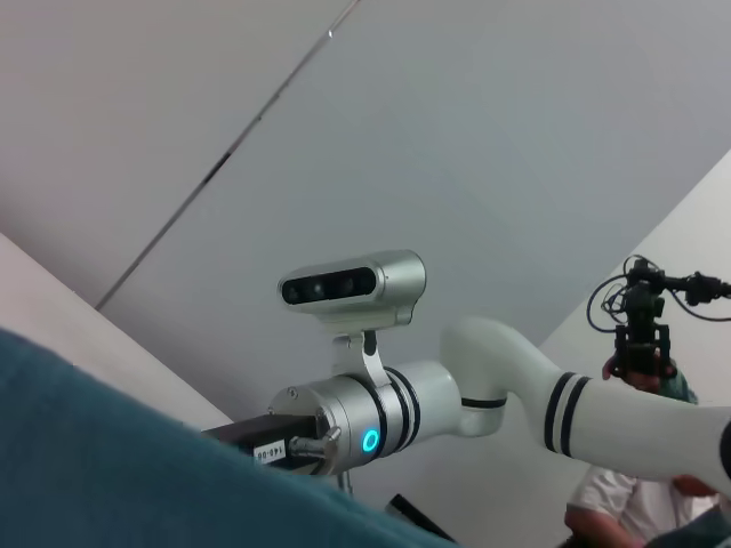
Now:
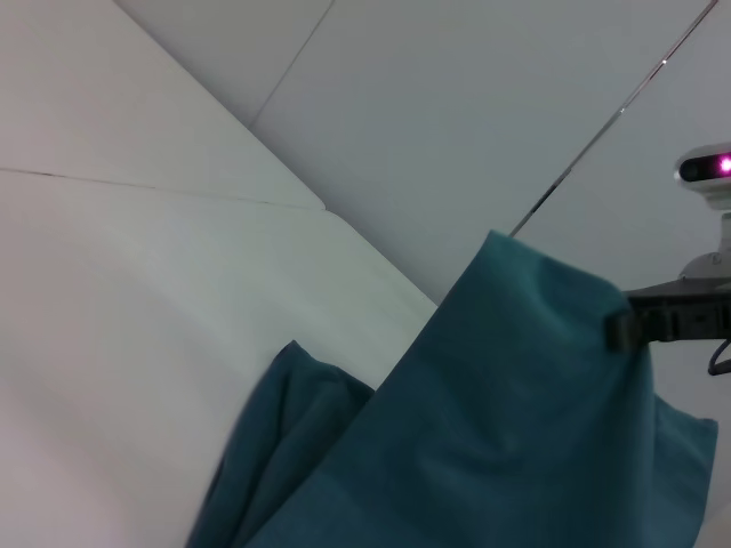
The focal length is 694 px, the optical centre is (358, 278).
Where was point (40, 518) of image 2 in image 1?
out of view
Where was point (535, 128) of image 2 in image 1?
[199, 84]
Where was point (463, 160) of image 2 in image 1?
[111, 117]
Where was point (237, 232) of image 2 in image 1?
out of view
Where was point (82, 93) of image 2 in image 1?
out of view
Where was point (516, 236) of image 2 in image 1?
[184, 215]
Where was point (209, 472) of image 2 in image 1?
out of view
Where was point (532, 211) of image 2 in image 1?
[201, 185]
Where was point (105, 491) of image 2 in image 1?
out of view
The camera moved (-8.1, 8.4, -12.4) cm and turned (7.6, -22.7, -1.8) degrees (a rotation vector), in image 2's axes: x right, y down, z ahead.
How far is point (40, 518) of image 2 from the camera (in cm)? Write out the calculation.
In image 1: out of view, so can't triangulate
Depth ≈ 27.1 cm
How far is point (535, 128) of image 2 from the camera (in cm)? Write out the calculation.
In image 1: (199, 84)
Lens distortion: small
With the camera's turn undone = (199, 84) rotated by (-7.6, 22.7, 1.8) degrees = (483, 182)
Disparity in y = 182 - 128 = 54 px
Pixels from centre = 182 - 278 = -96 px
Depth = (focal length × move down - pixels from centre × move ahead) / disparity = (694 × 8.4 - (-96) × (-12.4)) / 54 = (5829.6 - 1190.4) / 54 = 4639.2 / 54 = 85.9 cm
